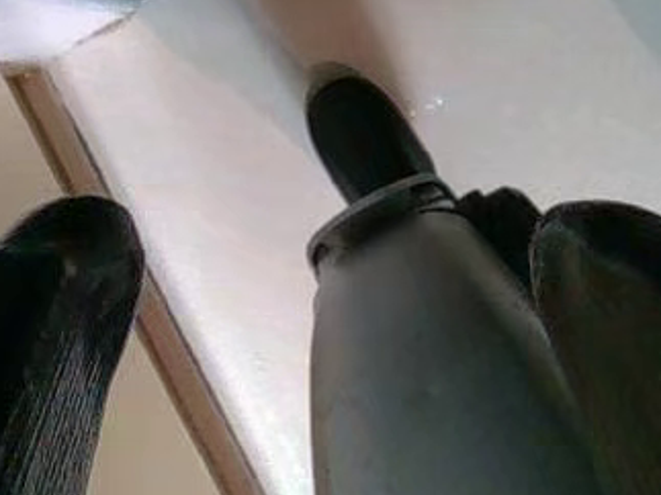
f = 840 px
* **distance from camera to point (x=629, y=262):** 8.4 cm.
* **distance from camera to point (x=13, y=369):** 6.5 cm.
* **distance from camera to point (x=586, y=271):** 9.4 cm.
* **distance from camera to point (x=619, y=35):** 60.4 cm.
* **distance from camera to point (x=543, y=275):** 11.0 cm.
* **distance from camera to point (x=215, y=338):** 69.1 cm.
